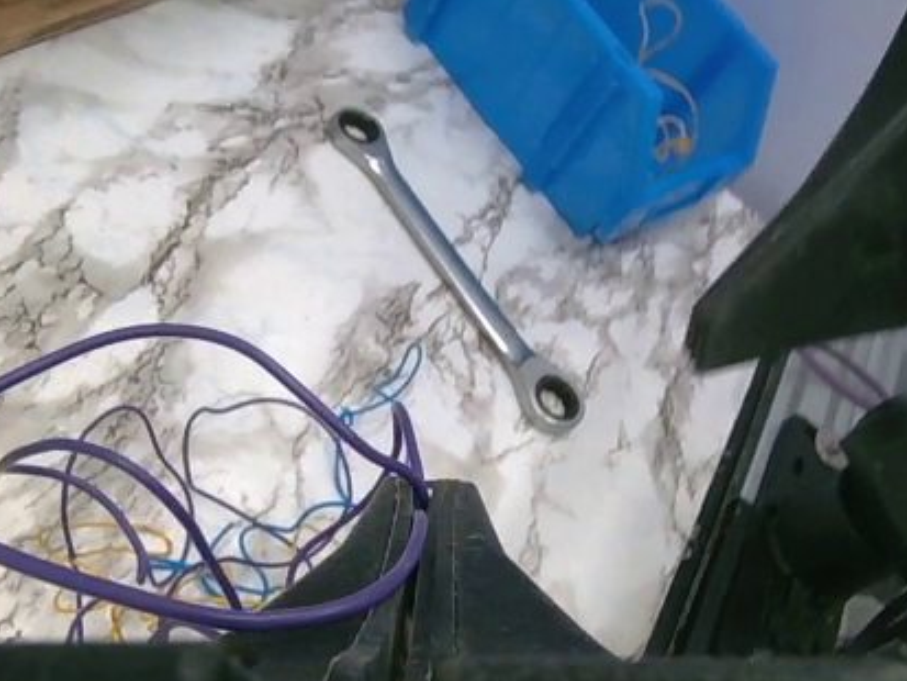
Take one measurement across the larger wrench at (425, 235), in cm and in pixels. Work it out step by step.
Physical size ≈ 23.3 cm
Opposite edges: (336, 115), (570, 428)
Size in pixels = √((570 - 336)² + (428 - 115)²) = 391 px
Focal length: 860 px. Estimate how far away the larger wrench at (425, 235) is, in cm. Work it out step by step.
Depth = focal length · physical size / size in pixels = 860 · 23.3 / 391 = 51.2 cm
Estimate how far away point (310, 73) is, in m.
0.53
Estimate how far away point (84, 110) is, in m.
0.44
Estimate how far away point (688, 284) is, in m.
0.60
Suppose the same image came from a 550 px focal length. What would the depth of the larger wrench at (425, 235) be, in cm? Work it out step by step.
Depth = focal length · physical size / size in pixels = 550 · 23.3 / 391 = 32.8 cm
